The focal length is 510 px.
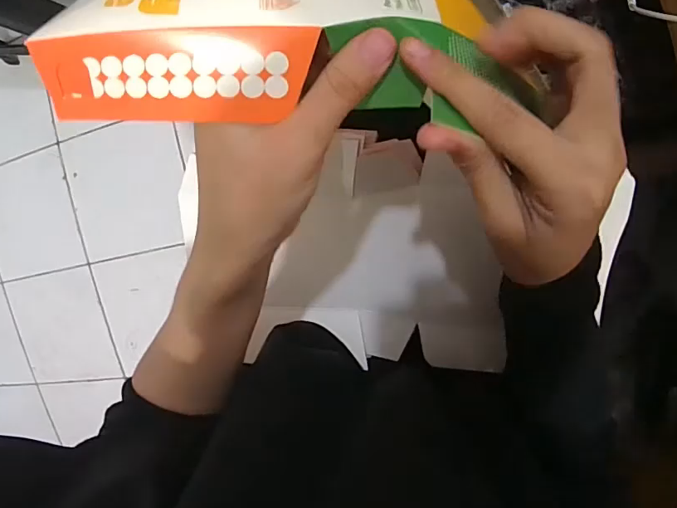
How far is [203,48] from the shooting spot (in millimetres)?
158

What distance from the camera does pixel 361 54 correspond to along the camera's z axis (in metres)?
0.164

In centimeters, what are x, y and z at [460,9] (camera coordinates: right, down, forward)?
(5.1, -9.4, 17.9)

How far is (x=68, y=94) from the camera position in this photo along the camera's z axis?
16.3 cm

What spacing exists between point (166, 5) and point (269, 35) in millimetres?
39

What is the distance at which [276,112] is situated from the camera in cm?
17.2

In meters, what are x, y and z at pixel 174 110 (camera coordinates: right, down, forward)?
(-0.057, -0.051, 0.168)

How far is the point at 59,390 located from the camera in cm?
120.7

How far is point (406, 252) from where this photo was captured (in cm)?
36.9

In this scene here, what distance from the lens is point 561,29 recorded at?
0.142 metres

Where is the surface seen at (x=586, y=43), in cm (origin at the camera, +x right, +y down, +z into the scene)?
(8.4, -6.6, 14.2)

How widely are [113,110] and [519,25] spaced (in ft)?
0.479

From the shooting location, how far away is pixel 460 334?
379 mm

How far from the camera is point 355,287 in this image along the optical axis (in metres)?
0.387

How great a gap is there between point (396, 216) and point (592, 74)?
0.224m
